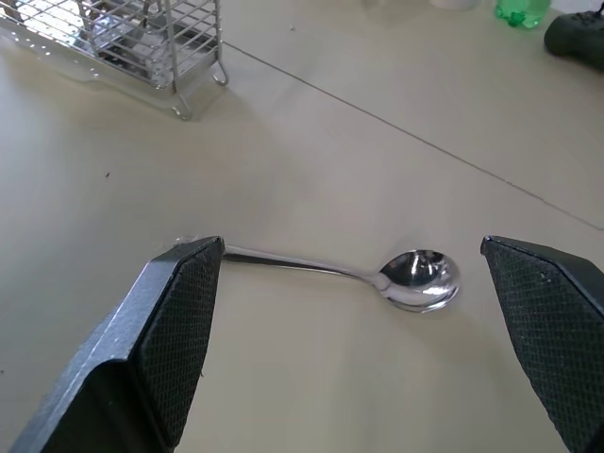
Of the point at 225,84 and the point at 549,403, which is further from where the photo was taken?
the point at 225,84

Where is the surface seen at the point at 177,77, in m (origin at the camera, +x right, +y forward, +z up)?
(-0.088, 0.271, 0.109)

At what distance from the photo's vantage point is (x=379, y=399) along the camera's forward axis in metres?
0.185

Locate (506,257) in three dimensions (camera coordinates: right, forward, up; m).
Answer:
(0.052, 0.092, -0.008)

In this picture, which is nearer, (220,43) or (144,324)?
(144,324)

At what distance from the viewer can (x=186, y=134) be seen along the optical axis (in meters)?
0.283

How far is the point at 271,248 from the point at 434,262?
0.103 m

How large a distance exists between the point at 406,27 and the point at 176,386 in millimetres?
494

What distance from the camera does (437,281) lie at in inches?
8.89

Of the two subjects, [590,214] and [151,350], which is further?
[590,214]

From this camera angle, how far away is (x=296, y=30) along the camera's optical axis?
1.317 feet

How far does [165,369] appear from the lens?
6.4cm

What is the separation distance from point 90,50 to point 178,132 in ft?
0.316

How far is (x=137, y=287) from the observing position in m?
0.069

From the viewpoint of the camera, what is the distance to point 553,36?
44.6 centimetres

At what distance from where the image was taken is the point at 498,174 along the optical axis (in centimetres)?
32.0

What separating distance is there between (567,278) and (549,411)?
0.027 m
